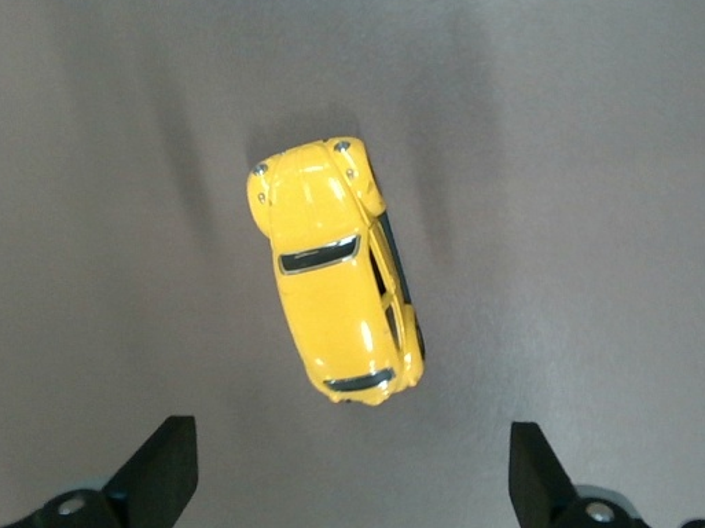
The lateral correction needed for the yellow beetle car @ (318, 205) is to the left.
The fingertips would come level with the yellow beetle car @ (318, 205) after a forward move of 0.029 m.
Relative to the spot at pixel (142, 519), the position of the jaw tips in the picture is higher.
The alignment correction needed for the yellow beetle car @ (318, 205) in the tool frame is 0.014 m left and 0.075 m up.
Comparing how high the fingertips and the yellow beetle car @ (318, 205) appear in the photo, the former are lower.
